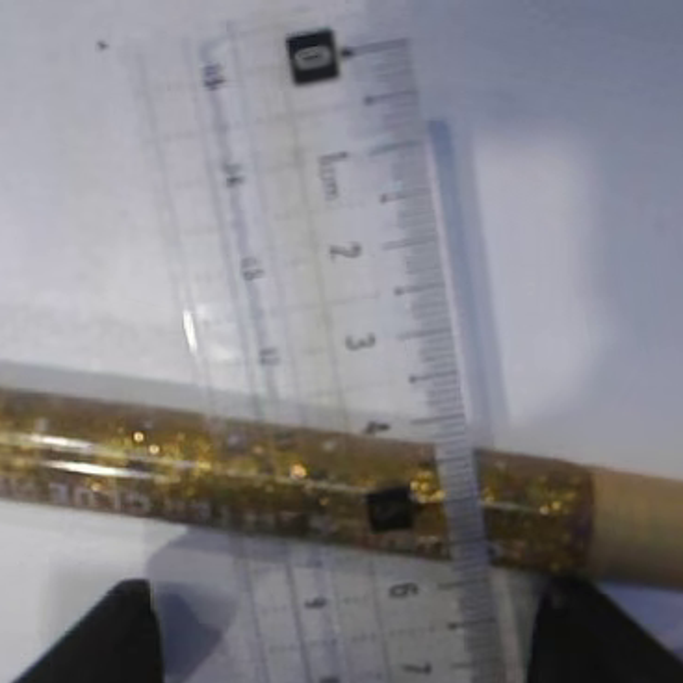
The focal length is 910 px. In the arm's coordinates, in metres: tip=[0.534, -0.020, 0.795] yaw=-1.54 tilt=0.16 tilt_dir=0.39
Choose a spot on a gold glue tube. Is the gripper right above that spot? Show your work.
Gold glue tube: at (249, 477)
Spot straight below the gripper: (342, 601)
Error right in the image ≈ -0.010 m
Error up in the image ≈ 0.020 m
Image right, in the arm's axes = (cos(yaw), sin(yaw)) = (cos(-1.54), sin(-1.54)) = (0.031, -1.000)
Image up, in the arm's axes = (-sin(yaw), cos(yaw)) = (1.000, 0.031)
Move = error right × image right + error up × image up = -0.010 × (0.031, -1.000) + 0.020 × (1.000, 0.031) = (0.020, 0.011) m
New position = tip + move = (0.534, -0.020) + (0.020, 0.011) = (0.554, -0.009) m
Length of the move = √(0.020² + 0.011²) = 0.023 m
Lined up (within 0.02 m)? 0.023 ≥ 0.02, so no
